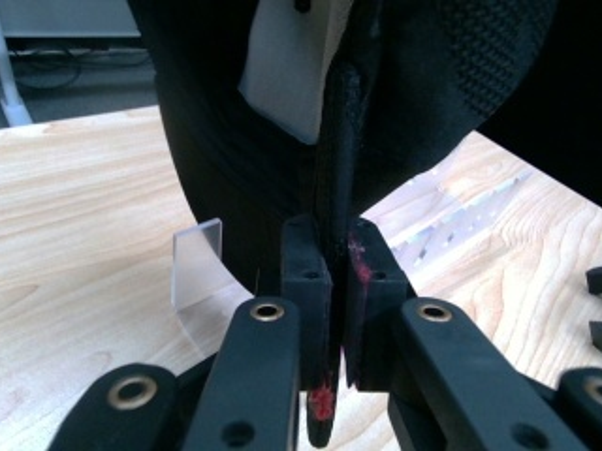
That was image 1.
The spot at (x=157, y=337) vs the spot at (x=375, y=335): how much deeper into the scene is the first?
~0.151 m
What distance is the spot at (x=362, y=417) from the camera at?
~0.227 m
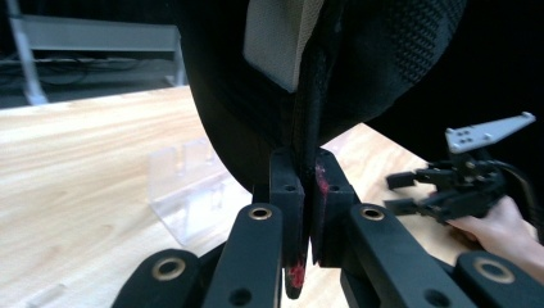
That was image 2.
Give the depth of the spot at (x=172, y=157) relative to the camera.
~0.279 m
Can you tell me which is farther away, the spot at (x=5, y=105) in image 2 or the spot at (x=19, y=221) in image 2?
the spot at (x=5, y=105) in image 2
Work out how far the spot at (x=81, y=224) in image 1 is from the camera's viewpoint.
~0.277 m
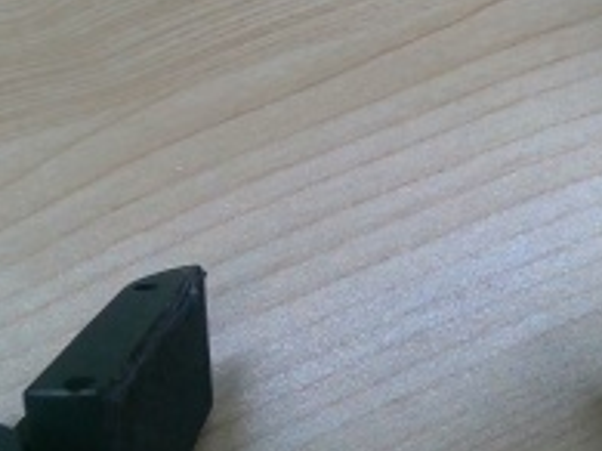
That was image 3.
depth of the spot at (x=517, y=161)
~0.130 m
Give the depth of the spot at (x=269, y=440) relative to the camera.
~0.103 m
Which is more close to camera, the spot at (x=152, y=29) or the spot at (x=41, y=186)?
the spot at (x=41, y=186)
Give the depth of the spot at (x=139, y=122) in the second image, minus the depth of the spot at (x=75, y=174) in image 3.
0.268 m
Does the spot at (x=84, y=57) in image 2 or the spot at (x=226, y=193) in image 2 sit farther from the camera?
the spot at (x=84, y=57) in image 2
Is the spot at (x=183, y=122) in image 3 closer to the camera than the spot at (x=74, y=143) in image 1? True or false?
true
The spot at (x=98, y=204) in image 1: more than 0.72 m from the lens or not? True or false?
false
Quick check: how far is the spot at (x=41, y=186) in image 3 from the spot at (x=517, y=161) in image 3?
~0.092 m
